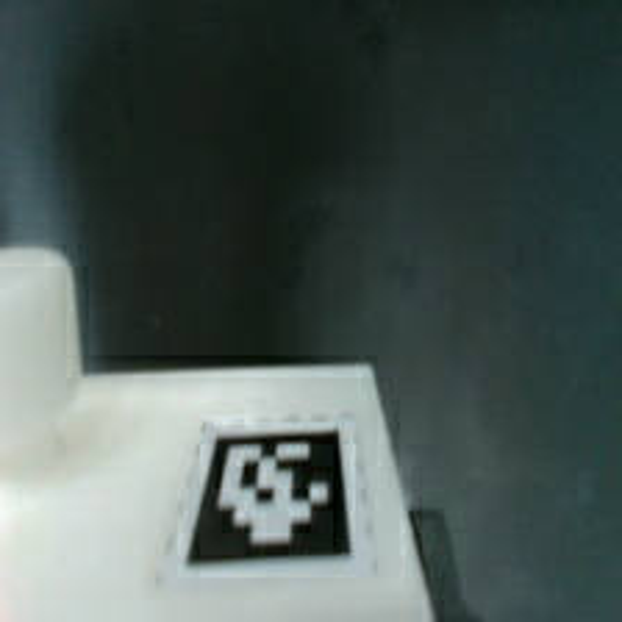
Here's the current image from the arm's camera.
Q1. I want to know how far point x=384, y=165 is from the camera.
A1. 12.5 cm

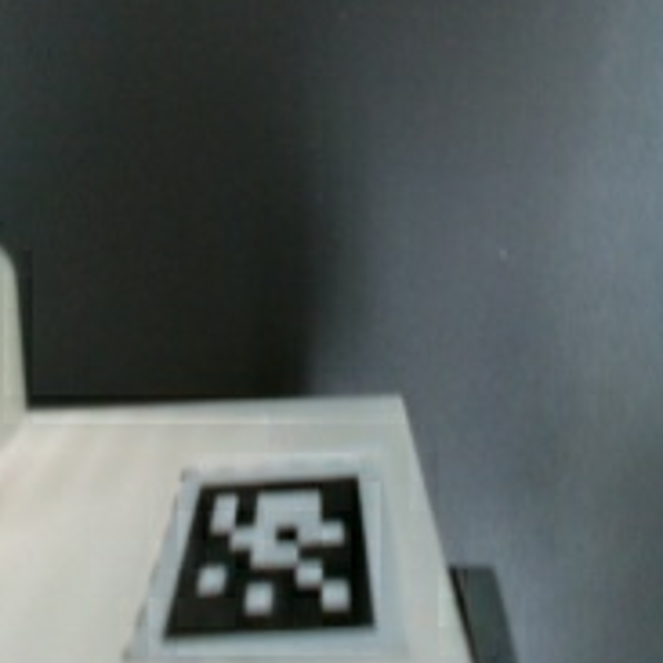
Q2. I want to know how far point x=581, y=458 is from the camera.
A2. 11.3 cm

